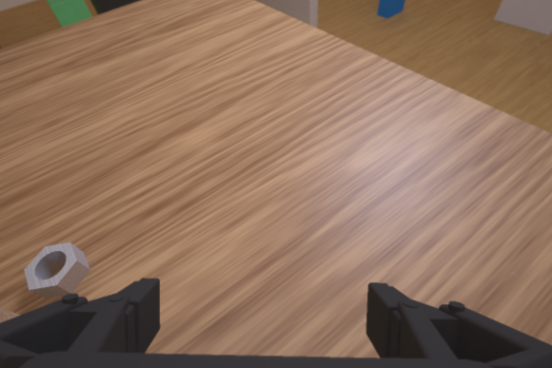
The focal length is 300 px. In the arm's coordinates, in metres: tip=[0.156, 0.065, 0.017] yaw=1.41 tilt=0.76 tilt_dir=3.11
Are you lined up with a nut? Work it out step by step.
Nut: pixel (50, 264)
Going straight down, the gripper lands at: (271, 328)
Error right in the image ≈ -0.129 m
Error up in the image ≈ 0.035 m
Image right, in the arm's axes = (cos(yaw), sin(yaw)) = (cos(1.41), sin(1.41)) = (0.160, 0.987)
Image up, in the arm's axes = (-sin(yaw), cos(yaw)) = (-0.987, 0.160)
Move = error right × image right + error up × image up = -0.129 × (0.160, 0.987) + 0.035 × (-0.987, 0.160) = (-0.055, -0.122) m
Target = tip + move = (0.156, 0.065) + (-0.055, -0.122) = (0.101, -0.057) m
Length of the move = √((-0.055)² + (-0.122)²) = 0.134 m
Lined up (within 0.02 m)? 0.134 ≥ 0.02, so no
